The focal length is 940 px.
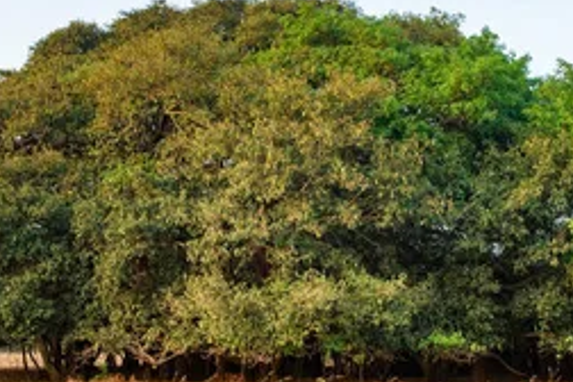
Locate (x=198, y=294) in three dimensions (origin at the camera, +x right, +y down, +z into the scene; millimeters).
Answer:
(-2049, 2437, 22213)

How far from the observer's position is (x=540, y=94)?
93.8 feet

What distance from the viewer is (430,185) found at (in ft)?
80.3

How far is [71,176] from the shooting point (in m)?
26.6

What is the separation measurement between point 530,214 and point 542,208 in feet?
1.11

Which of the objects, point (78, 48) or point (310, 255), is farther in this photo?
point (78, 48)

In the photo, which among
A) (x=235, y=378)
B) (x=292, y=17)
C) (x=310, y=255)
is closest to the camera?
(x=310, y=255)

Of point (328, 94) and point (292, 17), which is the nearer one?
point (328, 94)

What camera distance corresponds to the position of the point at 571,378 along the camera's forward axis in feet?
95.6

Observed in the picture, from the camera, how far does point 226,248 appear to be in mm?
22913

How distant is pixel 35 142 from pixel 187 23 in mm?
6581

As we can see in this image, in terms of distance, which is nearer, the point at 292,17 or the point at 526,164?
the point at 526,164

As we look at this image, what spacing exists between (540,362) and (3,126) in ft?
59.1

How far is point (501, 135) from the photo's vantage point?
2757 cm

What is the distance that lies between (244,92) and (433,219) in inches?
246

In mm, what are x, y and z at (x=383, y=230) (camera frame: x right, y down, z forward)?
(2522, 1037, 24419)

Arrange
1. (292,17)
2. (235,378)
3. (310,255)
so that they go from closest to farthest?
(310,255) < (235,378) < (292,17)

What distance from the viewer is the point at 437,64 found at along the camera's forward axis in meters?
27.1

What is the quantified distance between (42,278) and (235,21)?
13.7m

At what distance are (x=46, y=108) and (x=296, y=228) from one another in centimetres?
985

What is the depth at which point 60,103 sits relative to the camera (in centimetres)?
2846

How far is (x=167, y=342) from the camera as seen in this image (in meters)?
23.9

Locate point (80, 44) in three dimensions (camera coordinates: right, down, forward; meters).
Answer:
(-7.64, -5.45, 35.75)
